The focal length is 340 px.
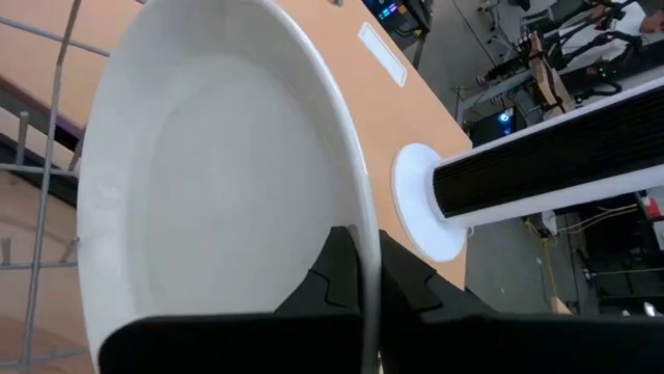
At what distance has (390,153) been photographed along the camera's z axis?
2.455 ft

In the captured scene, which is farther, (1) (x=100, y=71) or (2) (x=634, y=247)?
(2) (x=634, y=247)

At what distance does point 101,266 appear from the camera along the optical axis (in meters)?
0.184

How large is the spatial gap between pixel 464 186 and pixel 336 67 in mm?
363

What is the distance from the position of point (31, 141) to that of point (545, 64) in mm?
3509

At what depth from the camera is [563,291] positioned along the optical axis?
3881mm

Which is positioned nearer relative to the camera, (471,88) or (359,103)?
(359,103)

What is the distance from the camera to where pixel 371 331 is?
82 millimetres

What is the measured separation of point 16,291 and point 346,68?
2.051 feet

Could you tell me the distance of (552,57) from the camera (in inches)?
125.22

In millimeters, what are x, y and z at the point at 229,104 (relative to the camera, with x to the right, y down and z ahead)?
(-53, -41, 163)

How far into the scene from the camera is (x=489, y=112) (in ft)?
11.277

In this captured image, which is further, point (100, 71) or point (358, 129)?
point (358, 129)

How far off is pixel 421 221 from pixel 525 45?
3.346 m

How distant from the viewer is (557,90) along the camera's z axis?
2.994m

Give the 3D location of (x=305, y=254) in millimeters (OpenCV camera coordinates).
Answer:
(-14, 27, 138)

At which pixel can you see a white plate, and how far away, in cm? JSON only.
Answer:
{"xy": [218, 178], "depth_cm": 17.1}

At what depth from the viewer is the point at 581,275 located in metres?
4.433
